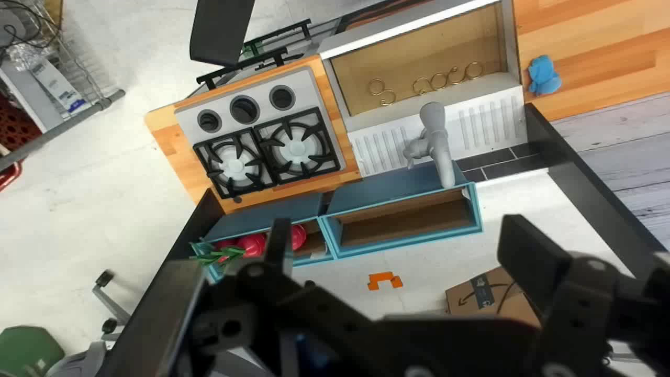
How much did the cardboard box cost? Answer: Can't tell from the photo
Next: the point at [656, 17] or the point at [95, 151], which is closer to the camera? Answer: The point at [656, 17]
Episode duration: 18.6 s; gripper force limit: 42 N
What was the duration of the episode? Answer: The episode lasted 18.6 s.
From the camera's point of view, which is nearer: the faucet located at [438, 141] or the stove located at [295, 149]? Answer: The faucet
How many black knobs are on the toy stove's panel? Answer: Three knobs
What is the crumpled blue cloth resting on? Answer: The blue cloth is on a wooden surface.
